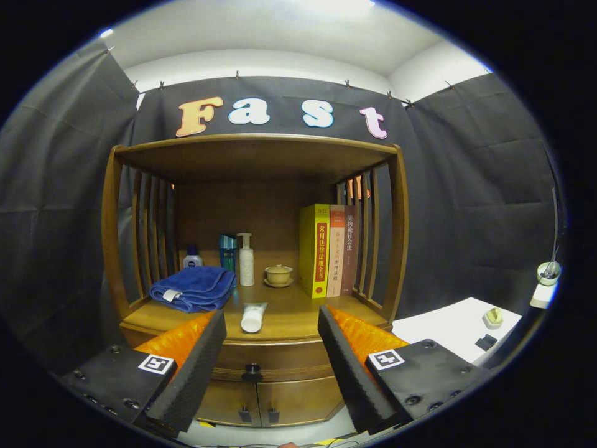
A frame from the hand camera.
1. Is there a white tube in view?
yes
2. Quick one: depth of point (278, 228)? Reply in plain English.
That's 0.752 m.
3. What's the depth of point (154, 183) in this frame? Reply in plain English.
0.504 m from the camera.
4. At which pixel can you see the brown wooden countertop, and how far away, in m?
(296, 313), 0.456 m
